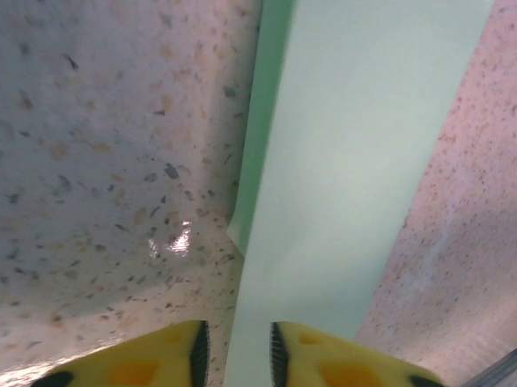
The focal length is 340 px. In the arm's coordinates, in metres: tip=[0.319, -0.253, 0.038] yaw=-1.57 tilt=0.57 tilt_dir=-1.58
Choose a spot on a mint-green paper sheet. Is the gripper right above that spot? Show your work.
Mint-green paper sheet: pixel (372, 70)
Spot straight below the gripper: (195, 282)
Gap right in the image ≈ 0.067 m
Gap up in the image ≈ 0.062 m
Image right, in the arm's axes = (cos(yaw), sin(yaw)) = (cos(-1.57), sin(-1.57)) = (0.001, -1.000)
Image up, in the arm's axes = (-sin(yaw), cos(yaw)) = (1.000, 0.001)
Move = gap right × image right + gap up × image up = 0.067 × (0.001, -1.000) + 0.062 × (1.000, 0.001) = (0.062, -0.067) m
New position = tip + move = (0.319, -0.253) + (0.062, -0.067) = (0.381, -0.320) m
Length of the move = √(0.062² + (-0.067)²) = 0.091 m
Lined up (within 0.02 m)? 0.091 ≥ 0.02, so no
